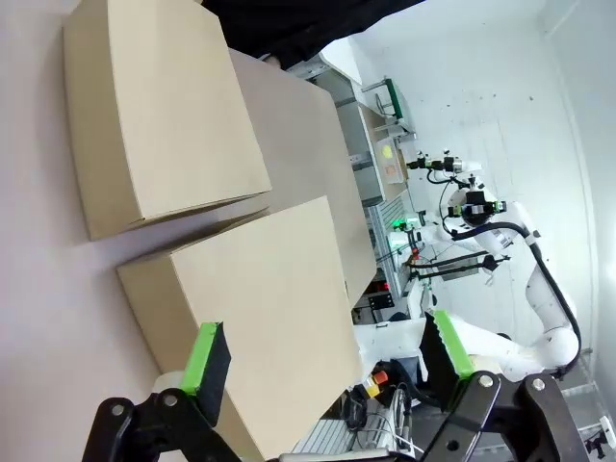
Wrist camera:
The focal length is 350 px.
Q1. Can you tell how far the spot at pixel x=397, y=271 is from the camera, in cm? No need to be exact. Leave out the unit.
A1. 205

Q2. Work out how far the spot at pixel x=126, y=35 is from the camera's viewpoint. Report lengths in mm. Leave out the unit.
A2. 234

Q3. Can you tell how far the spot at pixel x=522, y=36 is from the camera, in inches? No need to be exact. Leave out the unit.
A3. 99

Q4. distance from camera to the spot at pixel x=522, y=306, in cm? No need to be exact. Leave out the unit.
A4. 308

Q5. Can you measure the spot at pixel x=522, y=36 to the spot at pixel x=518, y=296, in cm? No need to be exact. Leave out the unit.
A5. 261

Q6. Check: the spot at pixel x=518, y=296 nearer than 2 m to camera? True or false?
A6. false

